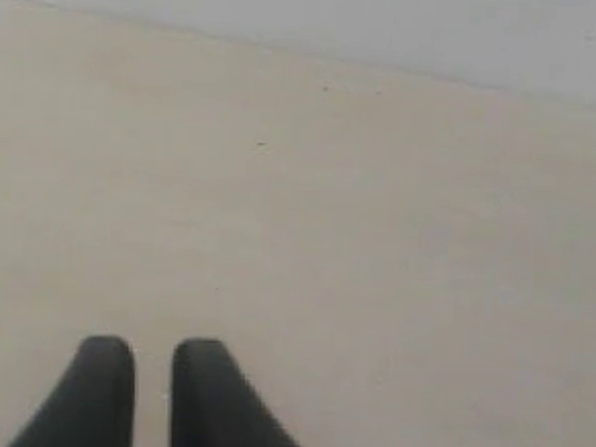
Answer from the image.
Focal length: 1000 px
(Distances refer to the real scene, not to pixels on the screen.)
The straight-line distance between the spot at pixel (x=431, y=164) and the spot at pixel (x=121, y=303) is 0.23m.
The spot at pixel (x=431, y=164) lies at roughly 0.58m from the camera.
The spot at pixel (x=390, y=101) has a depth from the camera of 0.64m.
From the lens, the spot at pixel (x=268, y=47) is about 0.67m away.
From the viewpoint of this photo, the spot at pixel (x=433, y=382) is 0.42m away.
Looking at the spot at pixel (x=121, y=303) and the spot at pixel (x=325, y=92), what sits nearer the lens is the spot at pixel (x=121, y=303).
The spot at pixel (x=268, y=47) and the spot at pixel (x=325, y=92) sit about 0.06m from each other.
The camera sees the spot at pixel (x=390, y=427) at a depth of 0.39m.
